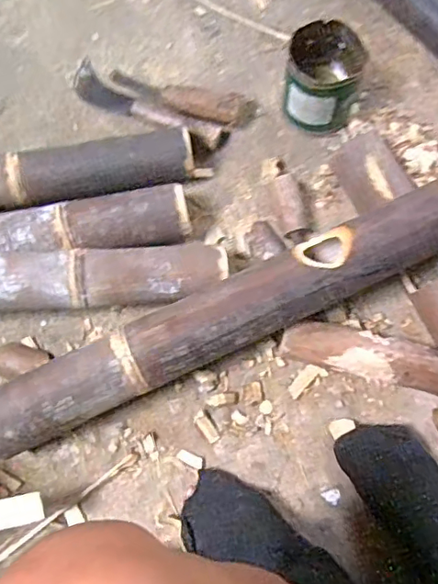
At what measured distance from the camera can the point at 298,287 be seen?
61.0 centimetres

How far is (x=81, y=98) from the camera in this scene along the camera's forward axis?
0.785 metres

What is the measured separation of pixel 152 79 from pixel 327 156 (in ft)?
0.911

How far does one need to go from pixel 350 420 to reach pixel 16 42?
27.55 inches

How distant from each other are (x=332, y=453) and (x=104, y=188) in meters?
0.442

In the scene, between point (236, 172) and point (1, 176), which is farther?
point (236, 172)

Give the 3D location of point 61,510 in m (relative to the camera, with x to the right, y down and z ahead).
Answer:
(-0.185, 0.257, 0.655)

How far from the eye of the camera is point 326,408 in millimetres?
685

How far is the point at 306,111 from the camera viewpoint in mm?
728

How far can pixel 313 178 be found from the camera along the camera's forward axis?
76.0 centimetres

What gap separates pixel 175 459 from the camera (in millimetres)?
671

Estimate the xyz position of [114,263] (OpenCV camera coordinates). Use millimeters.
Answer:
(-121, -33, 636)

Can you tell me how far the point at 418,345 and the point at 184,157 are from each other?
37.8cm

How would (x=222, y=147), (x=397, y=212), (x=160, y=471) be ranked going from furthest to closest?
(x=222, y=147) → (x=160, y=471) → (x=397, y=212)

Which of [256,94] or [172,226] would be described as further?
[256,94]

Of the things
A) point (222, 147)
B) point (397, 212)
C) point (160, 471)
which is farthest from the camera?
point (222, 147)

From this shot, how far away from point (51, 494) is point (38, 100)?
0.530 metres

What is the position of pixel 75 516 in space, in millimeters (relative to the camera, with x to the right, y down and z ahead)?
(-168, 264, 652)

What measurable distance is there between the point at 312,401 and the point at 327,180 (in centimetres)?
30.4

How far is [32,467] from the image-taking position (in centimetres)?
66.5

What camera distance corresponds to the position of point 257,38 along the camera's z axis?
2.703ft

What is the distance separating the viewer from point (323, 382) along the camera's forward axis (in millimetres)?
691

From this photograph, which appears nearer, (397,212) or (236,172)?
(397,212)
